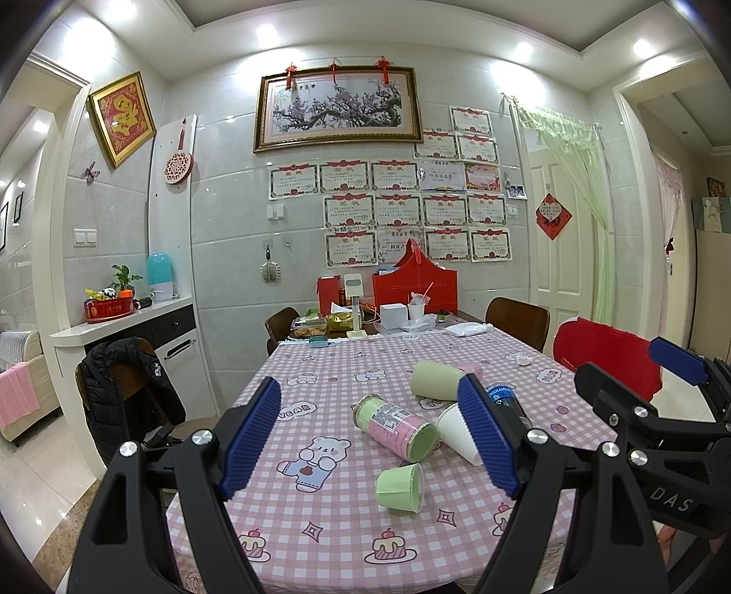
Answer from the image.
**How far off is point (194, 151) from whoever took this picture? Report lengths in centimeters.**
It's about 130.9 centimeters away.

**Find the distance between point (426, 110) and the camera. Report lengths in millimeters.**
Depth: 1369 millimeters.

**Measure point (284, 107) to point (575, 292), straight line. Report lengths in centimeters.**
They're about 258.8 centimeters apart.

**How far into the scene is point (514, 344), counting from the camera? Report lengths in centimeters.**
It's 81.3 centimeters away.

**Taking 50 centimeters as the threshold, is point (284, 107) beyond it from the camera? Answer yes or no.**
Yes

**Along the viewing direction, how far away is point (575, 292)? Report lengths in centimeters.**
Somewhere near 194.5 centimeters.

